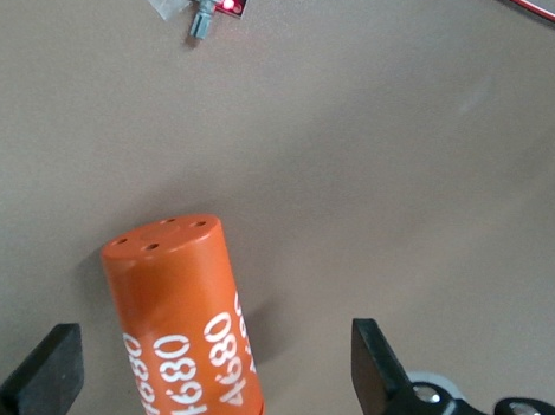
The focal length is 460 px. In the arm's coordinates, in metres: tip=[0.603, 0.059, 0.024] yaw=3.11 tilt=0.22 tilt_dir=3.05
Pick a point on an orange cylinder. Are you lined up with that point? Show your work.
Orange cylinder: pixel (167, 267)
Spot straight below the gripper: (219, 330)
Gap right in the picture ~ -0.018 m
Gap up in the picture ~ 0.028 m
Picture right, in the arm's axes = (cos(yaw), sin(yaw)) = (cos(3.11), sin(3.11)) = (-1.000, 0.032)
Picture up, in the arm's axes = (-sin(yaw), cos(yaw)) = (-0.032, -1.000)
Move = gap right * picture right + gap up * picture up = -0.018 * (-1.000, 0.032) + 0.028 * (-0.032, -1.000) = (0.017, -0.029) m
Goal = tip + move = (0.603, 0.059) + (0.017, -0.029) = (0.620, 0.030) m
Length of the move = sqrt(0.017**2 + (-0.029)**2) = 0.034 m
Lined up (within 0.02 m)? 0.034 >= 0.02, so no
